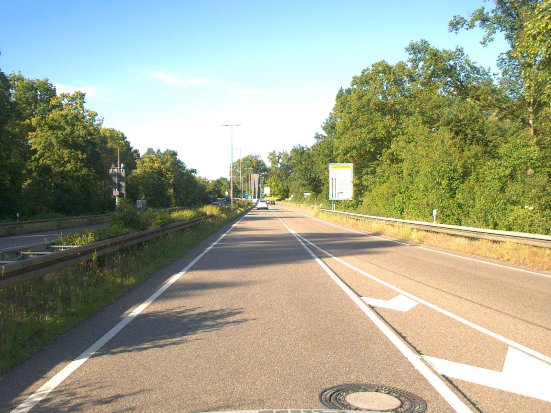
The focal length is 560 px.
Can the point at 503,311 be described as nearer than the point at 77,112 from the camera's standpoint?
Yes

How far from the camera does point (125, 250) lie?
522 inches

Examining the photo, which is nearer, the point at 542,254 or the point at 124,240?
the point at 124,240

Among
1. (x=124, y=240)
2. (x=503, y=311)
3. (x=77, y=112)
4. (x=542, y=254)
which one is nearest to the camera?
(x=503, y=311)

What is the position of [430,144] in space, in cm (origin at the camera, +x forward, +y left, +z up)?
(3109, -868, 329)

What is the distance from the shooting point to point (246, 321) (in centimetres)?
737

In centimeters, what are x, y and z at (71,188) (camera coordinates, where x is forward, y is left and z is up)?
(4847, 1784, 150)

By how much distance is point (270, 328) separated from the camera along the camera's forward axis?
7.01 m

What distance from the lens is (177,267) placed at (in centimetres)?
1339

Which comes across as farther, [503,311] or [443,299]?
[443,299]

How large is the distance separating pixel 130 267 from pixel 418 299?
6341mm

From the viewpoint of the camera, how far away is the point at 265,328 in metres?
7.02

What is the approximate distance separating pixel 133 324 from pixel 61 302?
1240 millimetres

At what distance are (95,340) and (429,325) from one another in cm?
416

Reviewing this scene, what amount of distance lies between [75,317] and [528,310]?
6647 mm

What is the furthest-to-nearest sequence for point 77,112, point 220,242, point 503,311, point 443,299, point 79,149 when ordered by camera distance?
point 77,112 > point 79,149 > point 220,242 > point 443,299 > point 503,311

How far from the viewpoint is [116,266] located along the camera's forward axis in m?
11.7

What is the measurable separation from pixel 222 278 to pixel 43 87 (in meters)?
70.6

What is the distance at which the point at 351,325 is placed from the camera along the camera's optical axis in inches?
285

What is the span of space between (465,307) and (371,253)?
905 cm

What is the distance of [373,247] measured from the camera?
19914mm

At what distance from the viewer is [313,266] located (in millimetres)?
13890

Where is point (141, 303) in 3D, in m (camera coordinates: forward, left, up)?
(8.64, 2.09, -1.44)
